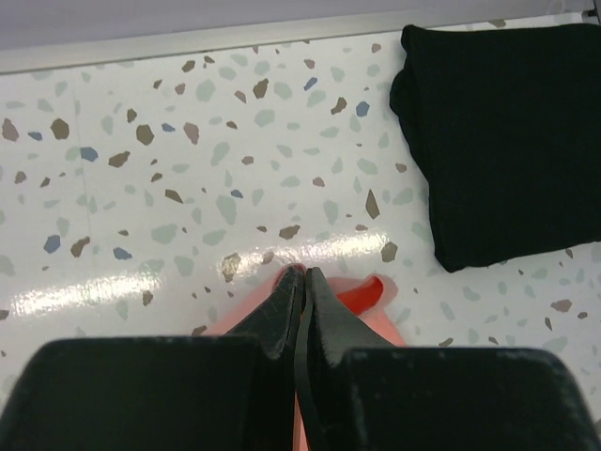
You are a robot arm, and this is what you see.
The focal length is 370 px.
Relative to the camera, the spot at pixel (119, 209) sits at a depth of 31.4 centimeters.
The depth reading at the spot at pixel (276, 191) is 33.0 centimeters.
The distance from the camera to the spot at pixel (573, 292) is 34.8 centimeters.
